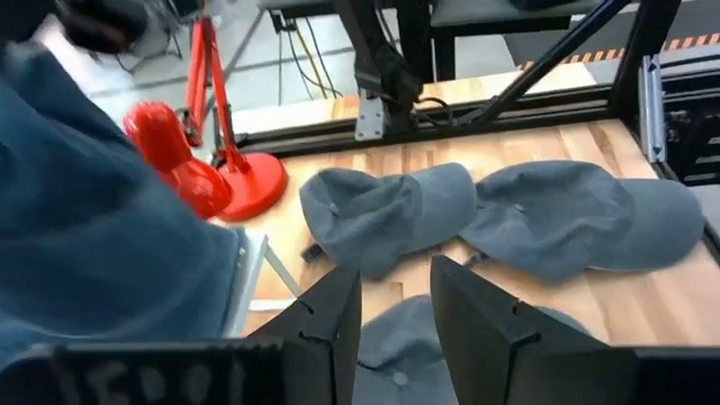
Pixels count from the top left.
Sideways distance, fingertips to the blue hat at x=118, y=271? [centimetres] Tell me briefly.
Best guess: 18.3 cm left.
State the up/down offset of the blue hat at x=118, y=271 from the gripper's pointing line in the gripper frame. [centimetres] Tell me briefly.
Nudge it 7.5 cm down.
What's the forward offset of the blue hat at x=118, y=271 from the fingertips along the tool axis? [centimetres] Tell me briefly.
The blue hat at x=118, y=271 is 12.7 cm ahead.
